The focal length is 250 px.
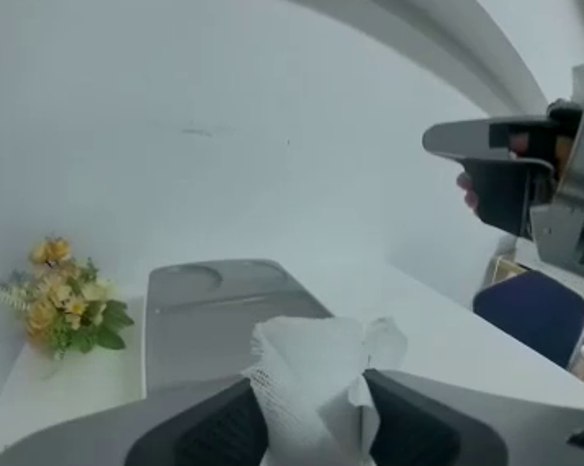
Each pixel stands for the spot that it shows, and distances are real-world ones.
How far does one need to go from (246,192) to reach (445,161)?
0.635m

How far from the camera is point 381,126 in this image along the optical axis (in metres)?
0.557

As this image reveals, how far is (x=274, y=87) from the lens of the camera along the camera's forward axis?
431 millimetres

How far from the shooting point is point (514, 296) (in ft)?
2.271

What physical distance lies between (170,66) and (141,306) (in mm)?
405

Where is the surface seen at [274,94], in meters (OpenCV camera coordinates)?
(-0.035, -0.261, 0.436)

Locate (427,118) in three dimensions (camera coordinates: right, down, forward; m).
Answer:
(0.375, -0.329, 0.611)

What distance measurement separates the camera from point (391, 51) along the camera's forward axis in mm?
502

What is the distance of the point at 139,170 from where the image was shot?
14.94 inches

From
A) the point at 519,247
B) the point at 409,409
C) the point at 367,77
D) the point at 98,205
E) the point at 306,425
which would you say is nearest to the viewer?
the point at 409,409

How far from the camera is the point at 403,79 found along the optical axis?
0.540 m

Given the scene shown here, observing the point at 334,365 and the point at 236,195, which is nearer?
the point at 334,365

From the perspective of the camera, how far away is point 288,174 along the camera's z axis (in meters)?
0.498

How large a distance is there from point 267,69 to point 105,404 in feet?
1.817

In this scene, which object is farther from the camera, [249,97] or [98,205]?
[249,97]

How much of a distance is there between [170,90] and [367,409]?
477 mm

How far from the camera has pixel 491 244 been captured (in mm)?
1066

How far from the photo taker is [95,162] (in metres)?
0.343

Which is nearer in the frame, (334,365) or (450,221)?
(334,365)

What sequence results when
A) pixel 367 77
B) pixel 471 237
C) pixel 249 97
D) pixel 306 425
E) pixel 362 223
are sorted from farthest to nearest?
pixel 471 237
pixel 362 223
pixel 367 77
pixel 249 97
pixel 306 425

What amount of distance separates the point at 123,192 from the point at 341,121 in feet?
1.458

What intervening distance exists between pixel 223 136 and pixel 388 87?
1.341 ft

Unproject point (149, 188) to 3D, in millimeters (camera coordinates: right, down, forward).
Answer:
(-244, -78, 394)
